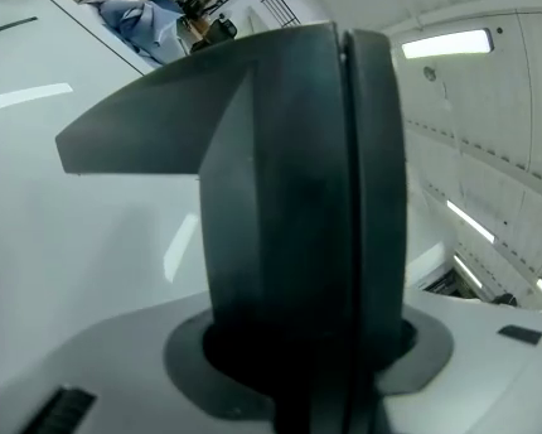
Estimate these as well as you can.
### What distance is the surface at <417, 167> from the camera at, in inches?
157.7 inches

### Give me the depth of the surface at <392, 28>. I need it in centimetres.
142.5 centimetres

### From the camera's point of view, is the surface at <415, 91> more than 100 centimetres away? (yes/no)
Yes

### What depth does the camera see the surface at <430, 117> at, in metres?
2.300 metres

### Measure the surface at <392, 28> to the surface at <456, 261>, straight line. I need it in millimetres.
6873 millimetres

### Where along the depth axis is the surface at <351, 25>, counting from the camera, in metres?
2.234 metres

